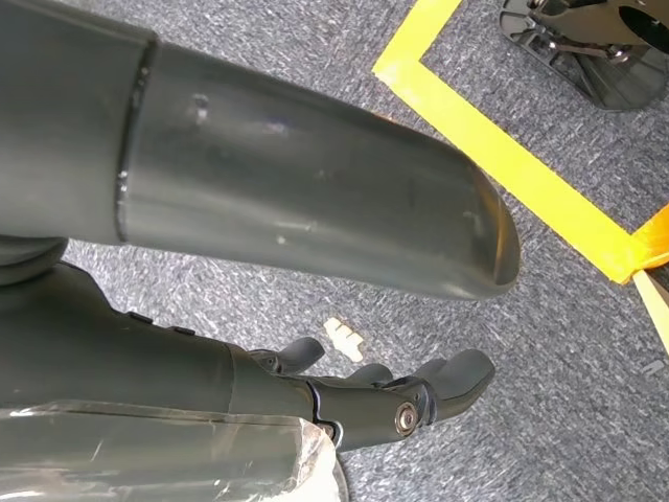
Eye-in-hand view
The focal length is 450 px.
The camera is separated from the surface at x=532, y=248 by 61.4 cm.
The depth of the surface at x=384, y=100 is 71.3 cm.
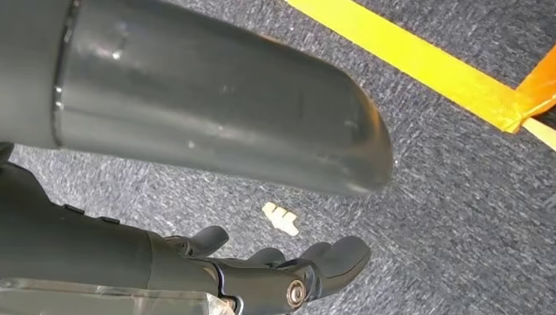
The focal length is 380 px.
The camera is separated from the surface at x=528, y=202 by 58.4 cm.
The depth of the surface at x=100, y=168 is 98.5 cm.
